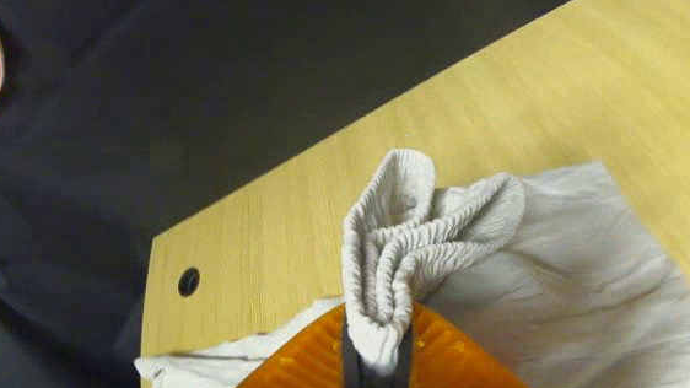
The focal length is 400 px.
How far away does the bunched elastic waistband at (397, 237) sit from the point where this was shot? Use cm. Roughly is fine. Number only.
17
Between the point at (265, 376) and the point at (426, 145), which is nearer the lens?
point at (265, 376)
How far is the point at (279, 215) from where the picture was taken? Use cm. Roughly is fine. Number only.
64
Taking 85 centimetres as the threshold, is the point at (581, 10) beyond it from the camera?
No.
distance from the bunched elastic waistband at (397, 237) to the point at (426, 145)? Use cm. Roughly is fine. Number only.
38
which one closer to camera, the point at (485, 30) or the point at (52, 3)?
point at (52, 3)
